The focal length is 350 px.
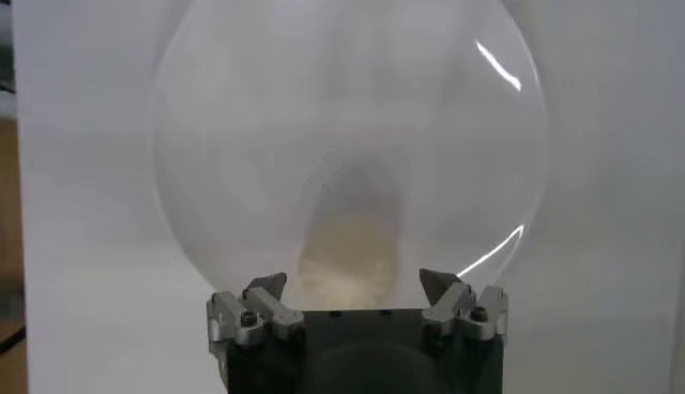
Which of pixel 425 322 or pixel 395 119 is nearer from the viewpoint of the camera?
pixel 425 322

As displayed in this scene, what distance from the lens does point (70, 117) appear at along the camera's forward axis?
0.277 meters

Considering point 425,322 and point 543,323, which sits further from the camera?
point 543,323

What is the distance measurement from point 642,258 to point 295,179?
1.110 ft

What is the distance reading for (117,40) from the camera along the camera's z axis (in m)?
0.276

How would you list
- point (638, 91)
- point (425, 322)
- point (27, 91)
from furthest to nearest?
point (638, 91) → point (27, 91) → point (425, 322)

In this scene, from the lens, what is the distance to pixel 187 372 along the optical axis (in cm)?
30.2

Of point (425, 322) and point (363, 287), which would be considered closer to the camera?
point (425, 322)

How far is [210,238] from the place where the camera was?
0.274 meters

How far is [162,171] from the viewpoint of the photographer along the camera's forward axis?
0.259 metres

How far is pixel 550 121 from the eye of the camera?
316mm

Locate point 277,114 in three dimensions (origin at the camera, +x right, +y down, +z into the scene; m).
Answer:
(-0.055, -0.073, 0.287)

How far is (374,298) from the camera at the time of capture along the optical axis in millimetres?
308

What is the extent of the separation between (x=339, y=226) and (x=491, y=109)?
16.3cm

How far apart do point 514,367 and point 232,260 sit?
0.916ft

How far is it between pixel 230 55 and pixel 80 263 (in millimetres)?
209

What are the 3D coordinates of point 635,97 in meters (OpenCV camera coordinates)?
(0.267, -0.097, 0.321)

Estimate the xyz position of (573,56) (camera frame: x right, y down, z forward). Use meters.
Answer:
(0.205, -0.132, 0.313)

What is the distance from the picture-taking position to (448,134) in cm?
30.4

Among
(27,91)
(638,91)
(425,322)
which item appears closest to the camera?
(425,322)

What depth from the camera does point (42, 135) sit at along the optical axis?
0.276 meters

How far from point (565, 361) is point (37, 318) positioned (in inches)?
18.58

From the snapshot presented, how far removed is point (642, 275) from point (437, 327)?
1.025 ft
